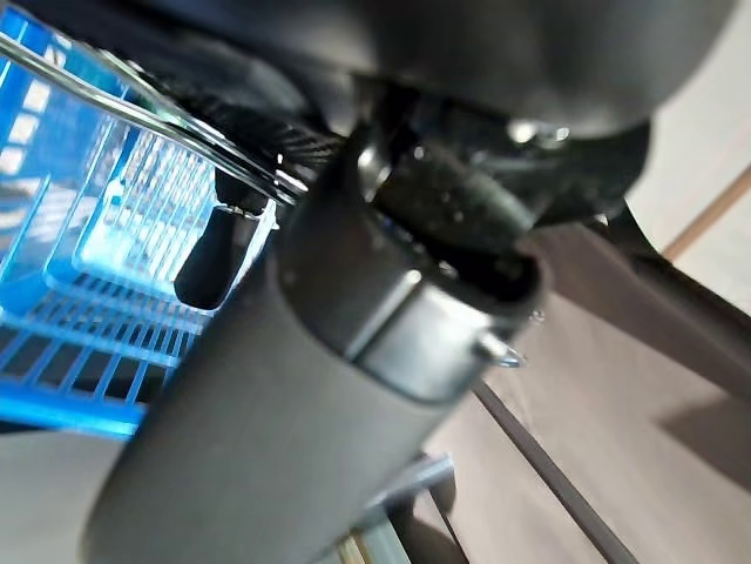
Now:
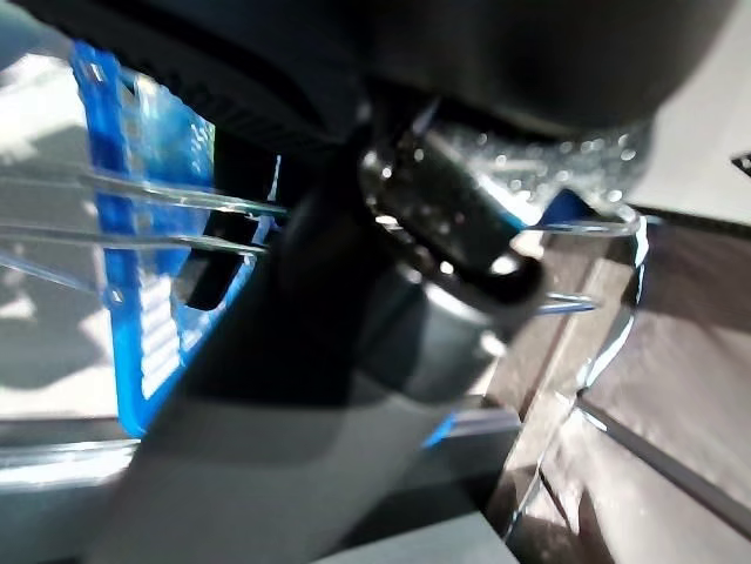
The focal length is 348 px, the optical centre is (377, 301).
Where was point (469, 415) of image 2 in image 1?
hidden
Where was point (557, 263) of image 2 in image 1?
hidden
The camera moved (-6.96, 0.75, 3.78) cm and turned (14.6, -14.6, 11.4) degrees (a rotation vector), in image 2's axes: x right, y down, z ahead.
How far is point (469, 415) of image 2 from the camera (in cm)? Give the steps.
In image 1: hidden, so can't triangulate
Depth ≈ 78.3 cm
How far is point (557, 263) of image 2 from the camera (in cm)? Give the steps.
In image 1: hidden, so can't triangulate
Depth ≈ 77.5 cm
